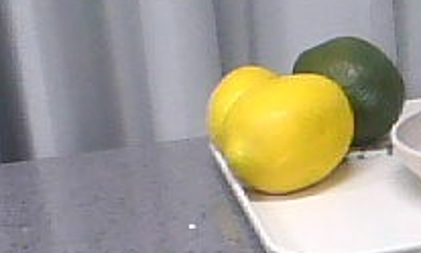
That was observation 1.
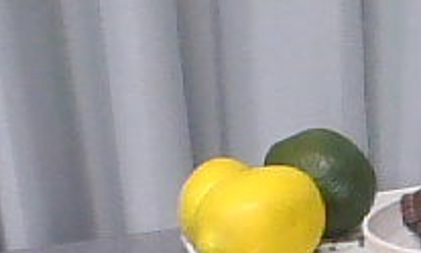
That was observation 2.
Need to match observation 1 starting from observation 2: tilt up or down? Down
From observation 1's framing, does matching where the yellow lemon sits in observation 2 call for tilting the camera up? Yes
